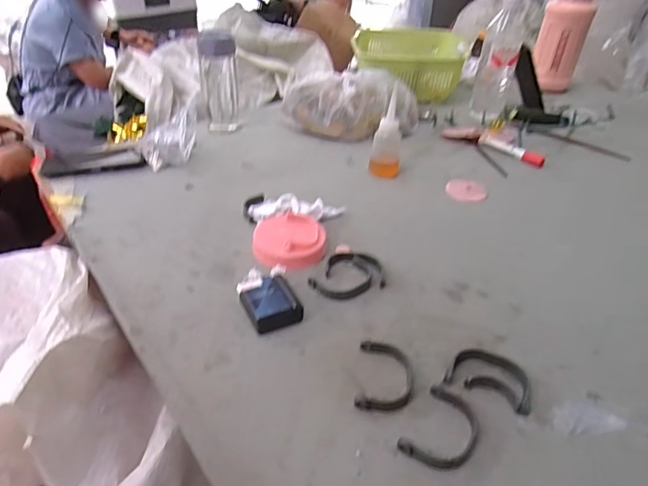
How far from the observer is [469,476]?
1.303 feet

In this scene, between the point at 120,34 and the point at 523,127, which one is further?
the point at 120,34

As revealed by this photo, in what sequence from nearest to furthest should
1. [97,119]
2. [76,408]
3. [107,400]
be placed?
[76,408] < [107,400] < [97,119]

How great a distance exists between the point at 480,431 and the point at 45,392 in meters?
0.385

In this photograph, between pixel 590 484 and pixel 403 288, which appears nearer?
pixel 590 484

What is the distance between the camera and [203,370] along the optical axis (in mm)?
465

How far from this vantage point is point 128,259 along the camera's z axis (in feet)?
1.960

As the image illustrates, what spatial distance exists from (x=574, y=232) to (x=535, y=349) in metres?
0.233

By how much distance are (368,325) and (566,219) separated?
354 mm

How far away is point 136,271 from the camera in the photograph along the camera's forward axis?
578mm

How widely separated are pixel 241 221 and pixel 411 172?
0.309 m

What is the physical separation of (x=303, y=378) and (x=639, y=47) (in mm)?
2392

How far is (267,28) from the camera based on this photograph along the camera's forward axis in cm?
137.3

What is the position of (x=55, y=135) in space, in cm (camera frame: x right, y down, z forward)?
(-81.8, -32.9, 138.7)

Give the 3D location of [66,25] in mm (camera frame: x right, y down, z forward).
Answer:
(-891, -753, 1578)

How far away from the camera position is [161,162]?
782mm

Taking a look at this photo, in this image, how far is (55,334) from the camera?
0.432m

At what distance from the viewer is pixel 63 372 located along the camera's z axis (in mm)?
428

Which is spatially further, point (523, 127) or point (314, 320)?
point (523, 127)

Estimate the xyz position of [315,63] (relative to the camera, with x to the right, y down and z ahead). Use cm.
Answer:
(-2.6, -51.7, 136.3)

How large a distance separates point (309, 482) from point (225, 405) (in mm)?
104

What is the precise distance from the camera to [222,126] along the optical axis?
885 millimetres

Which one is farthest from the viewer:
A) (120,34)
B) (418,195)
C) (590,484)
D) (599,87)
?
(599,87)
